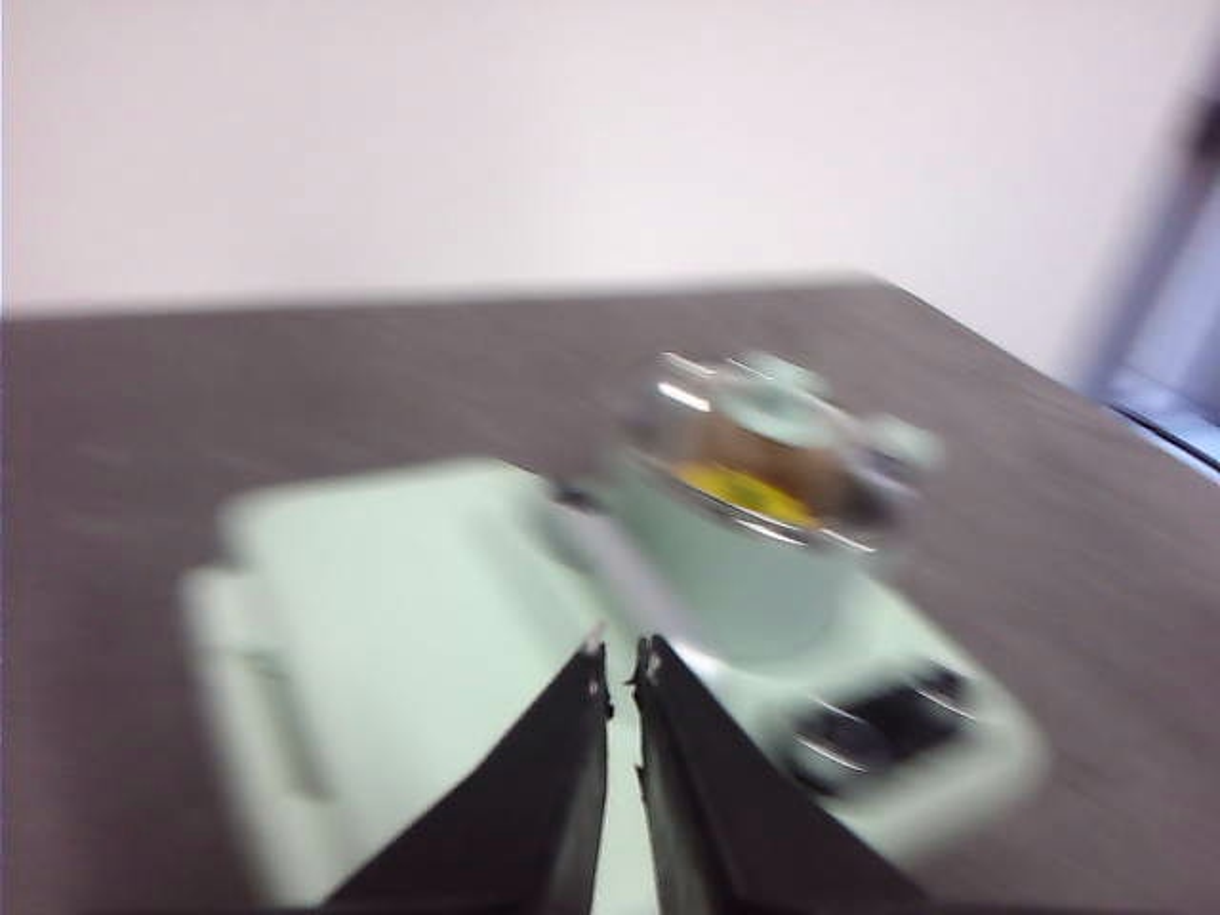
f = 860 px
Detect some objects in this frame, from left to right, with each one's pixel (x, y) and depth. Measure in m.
- light green toy stove: [361, 645]; 0.363 m
- yellow object: [723, 483]; 0.468 m
- light green pot: [752, 588]; 0.421 m
- clear pot lid: [755, 433]; 0.435 m

